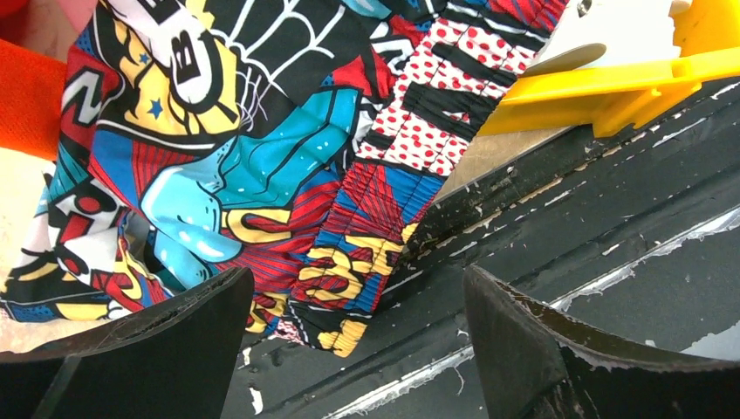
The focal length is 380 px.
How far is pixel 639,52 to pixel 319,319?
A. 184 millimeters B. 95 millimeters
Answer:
A
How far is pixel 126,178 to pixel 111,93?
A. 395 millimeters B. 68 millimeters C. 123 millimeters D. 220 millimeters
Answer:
B
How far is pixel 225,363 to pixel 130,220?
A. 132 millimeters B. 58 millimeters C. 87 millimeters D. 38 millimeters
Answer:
A
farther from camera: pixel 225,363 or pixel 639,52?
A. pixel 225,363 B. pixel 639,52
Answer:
B
